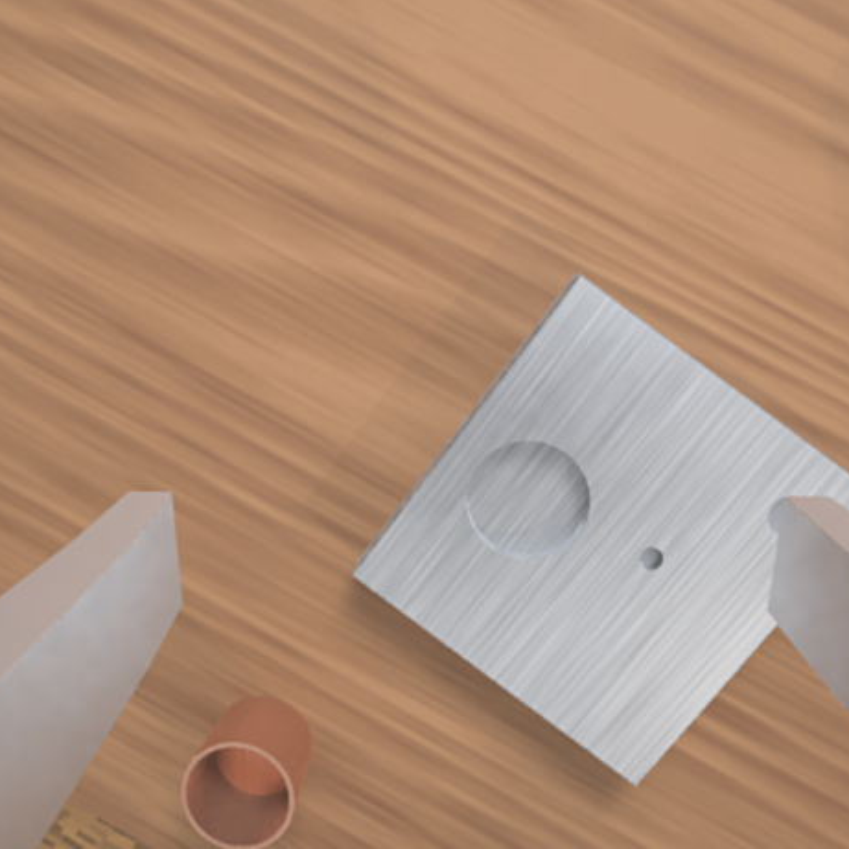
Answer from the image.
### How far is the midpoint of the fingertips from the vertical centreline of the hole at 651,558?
Around 51 mm.

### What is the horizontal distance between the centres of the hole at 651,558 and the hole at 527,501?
Around 35 mm.

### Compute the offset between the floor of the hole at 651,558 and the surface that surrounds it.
Around 5 mm.

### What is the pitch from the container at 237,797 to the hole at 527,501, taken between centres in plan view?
Around 111 mm.

